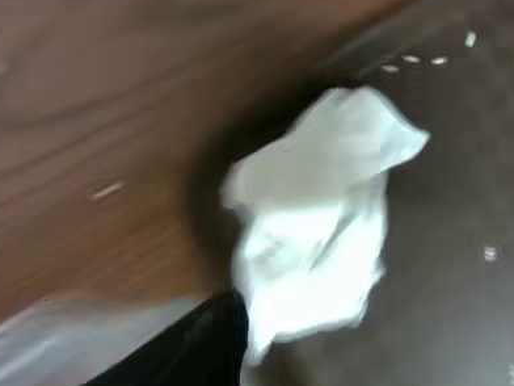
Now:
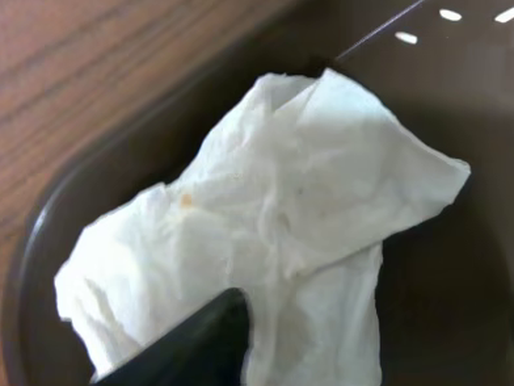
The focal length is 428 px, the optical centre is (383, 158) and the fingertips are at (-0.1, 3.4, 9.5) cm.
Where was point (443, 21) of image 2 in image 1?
[409, 62]
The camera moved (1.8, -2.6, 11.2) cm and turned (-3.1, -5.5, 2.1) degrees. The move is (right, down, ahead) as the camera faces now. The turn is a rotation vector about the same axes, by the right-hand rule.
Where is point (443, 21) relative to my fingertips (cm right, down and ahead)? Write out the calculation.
Same point in image 1: (409, 62)
Lens distortion: small, but the shift is too small to rely on once the turn is undone
Depth by eye ≈ 11.3 cm
Right of the camera = (x − centre x) × depth / focal length = (443 − 383) × 11.3 / 428 = 1.6 cm
Down from the camera = (y − centre y) × depth / focal length = (21 − 158) × 11.3 / 428 = -3.6 cm
From the fingertips = (right, down, depth) − fingertips = (1.6, -3.6, 11.3) − (-0.1, 3.4, 9.5) = (1.7, -7.0, 1.8) cm
Between the fingers? no
